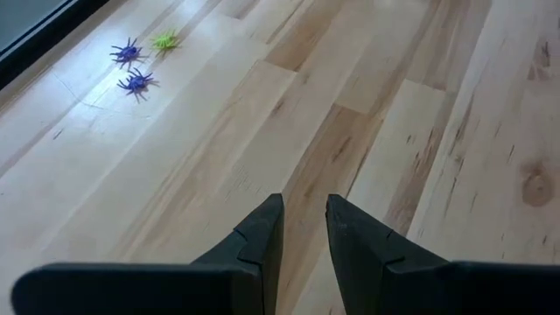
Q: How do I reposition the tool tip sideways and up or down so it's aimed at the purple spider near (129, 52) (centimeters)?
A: Adjust 17.4 cm left and 6.0 cm up.
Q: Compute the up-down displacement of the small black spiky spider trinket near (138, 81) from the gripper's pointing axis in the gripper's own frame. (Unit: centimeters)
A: Roughly 3.3 cm up.
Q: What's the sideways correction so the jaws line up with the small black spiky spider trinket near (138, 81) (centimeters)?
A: Looks like 15.2 cm left.
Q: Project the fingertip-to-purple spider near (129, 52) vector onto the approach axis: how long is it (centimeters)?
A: Looks like 22.3 cm.
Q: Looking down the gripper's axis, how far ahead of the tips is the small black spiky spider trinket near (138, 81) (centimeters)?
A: 19.0 cm forward.
